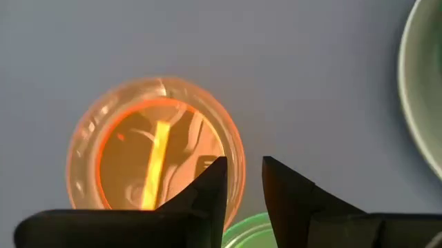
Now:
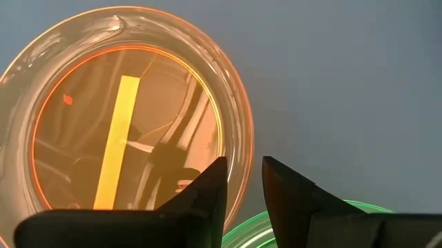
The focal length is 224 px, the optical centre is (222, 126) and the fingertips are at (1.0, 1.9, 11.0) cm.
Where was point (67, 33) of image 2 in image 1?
[120, 96]
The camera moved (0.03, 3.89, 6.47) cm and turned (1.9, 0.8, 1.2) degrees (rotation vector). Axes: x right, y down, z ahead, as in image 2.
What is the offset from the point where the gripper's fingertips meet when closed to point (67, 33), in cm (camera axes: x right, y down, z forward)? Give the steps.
Match in image 1: (120, 96)
Lens distortion: small
Corrected for the turn = (120, 96) rotated by (-1.9, -0.8, -1.2) degrees = (116, 106)
Parallax in y = 106 - 33 = 73 px
Pixels from centre = 106 - 126 = -20 px
Depth = (focal length * move down - pixels from centre * move ahead) / parallax = (224 * 3.89 - (-20) * 6.47) / 73 = (871.36 - (-129.4)) / 73 = 1000.76 / 73 = 13.7 cm
Right of the camera: about -9.6 cm
Down from the camera: about -5.8 cm
From the fingertips = (right, down, depth) - fingertips = (-9.6, -5.8, 13.7) - (1.0, 1.9, 11.0) = (-10.6, -7.7, 2.7) cm
Between the fingers? no
